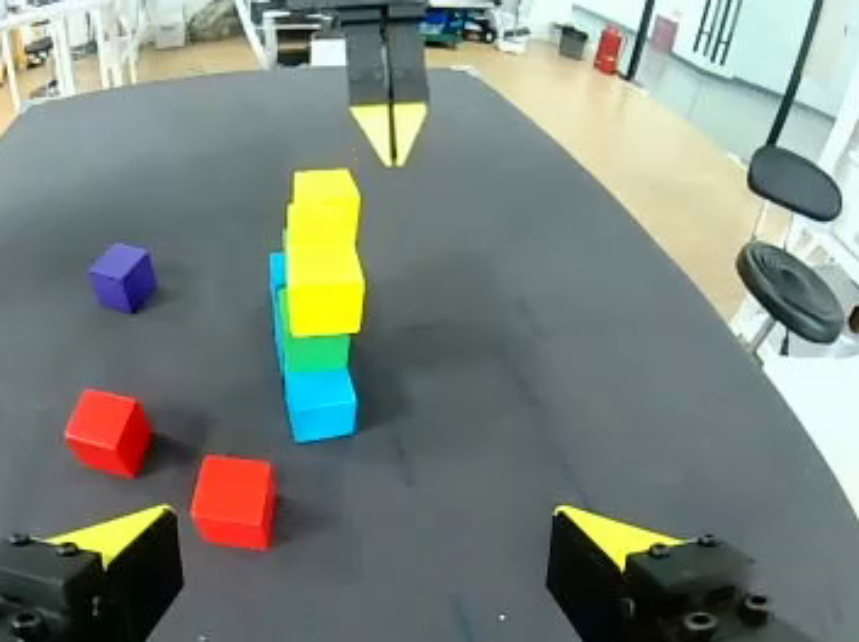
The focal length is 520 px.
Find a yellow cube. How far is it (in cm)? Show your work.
Location: (327, 290)
Opposite edges: (326, 246), (326, 334)
Apparent size = 334 - 246 = 88 px
True size ≈ 3.7 cm
Distance from the camera = focal length × true size / apparent size = 520 × 3.7 / 88 = 21.9 cm
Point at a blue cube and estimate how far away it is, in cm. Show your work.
Location: (322, 400)
Opposite edges: (289, 408), (357, 404)
Apparent size = √((357 - 289)² + (408 - 404)²) = 68 px
True size ≈ 3.2 cm
Distance from the camera = focal length × true size / apparent size = 520 × 3.2 / 68 = 24.5 cm
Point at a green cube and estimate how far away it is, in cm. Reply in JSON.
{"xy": [310, 353], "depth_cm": 23.6}
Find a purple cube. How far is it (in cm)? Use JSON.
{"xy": [120, 278], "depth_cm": 28.2}
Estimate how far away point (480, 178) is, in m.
0.46
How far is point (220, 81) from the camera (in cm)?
60.9
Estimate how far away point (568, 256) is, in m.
0.39
